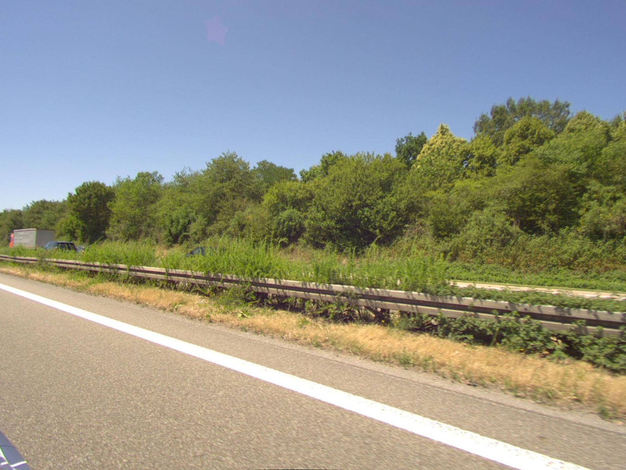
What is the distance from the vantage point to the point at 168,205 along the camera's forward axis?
56.4 m

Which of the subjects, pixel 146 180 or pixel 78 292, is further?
pixel 146 180

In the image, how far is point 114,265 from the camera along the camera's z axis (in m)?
12.8

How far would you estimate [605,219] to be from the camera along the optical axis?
23691 millimetres

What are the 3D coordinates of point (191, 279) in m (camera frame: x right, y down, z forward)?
(-2.90, 1.01, 9.17)

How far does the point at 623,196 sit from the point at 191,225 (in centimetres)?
4449

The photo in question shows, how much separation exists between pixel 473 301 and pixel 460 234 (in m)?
24.1

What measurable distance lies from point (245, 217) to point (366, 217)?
1547 cm

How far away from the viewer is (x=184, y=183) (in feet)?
197

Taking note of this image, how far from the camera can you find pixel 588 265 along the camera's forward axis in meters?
22.5

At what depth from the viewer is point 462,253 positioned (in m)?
27.8

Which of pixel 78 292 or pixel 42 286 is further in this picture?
pixel 42 286

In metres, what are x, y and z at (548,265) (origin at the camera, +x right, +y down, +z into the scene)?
(13.95, 1.74, 23.76)

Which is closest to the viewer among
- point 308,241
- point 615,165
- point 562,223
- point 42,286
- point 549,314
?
point 549,314

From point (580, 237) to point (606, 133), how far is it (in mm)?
7471

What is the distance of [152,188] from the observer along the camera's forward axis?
6144 centimetres

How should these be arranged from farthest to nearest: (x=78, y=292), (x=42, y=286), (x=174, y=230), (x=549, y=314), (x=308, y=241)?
1. (x=174, y=230)
2. (x=308, y=241)
3. (x=42, y=286)
4. (x=78, y=292)
5. (x=549, y=314)

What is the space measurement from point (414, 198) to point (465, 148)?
1020 centimetres

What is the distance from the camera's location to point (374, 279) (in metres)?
6.52

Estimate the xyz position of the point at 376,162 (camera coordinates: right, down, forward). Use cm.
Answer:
(557, -621, 3474)

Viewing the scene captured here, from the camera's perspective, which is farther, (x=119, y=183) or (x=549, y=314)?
(x=119, y=183)

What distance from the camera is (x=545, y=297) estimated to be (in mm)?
4911

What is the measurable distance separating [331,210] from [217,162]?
2462cm
